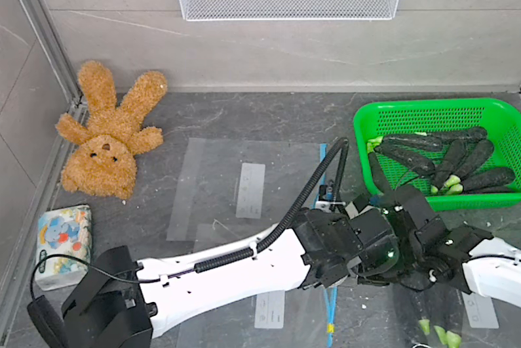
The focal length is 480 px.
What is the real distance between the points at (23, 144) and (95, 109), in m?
0.164
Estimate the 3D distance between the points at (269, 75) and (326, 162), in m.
0.672
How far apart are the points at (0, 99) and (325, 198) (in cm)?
69.1
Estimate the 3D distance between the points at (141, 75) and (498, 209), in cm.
84.4
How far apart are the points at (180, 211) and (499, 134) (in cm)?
73.7
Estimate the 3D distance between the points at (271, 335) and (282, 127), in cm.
48.7
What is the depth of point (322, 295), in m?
0.784
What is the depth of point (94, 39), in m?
1.145
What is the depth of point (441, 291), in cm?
87.2
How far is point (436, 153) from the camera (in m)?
1.091
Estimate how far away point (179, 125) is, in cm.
116.9
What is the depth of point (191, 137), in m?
1.135
